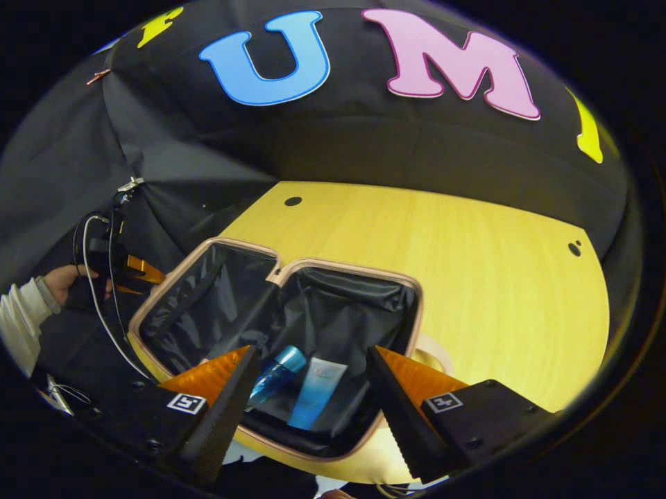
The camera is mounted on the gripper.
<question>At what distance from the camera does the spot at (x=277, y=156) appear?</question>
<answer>63.7 centimetres</answer>
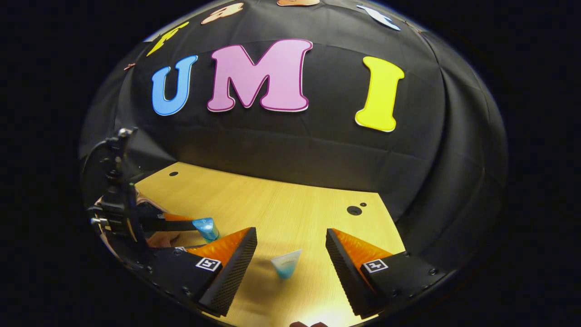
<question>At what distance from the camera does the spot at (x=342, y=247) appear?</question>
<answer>10.1 centimetres</answer>
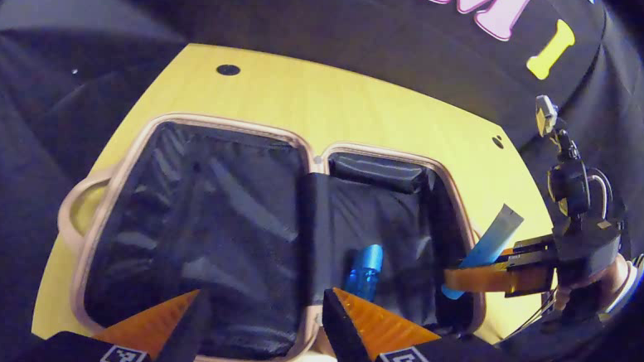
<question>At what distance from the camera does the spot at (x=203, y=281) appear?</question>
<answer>24.5 centimetres</answer>
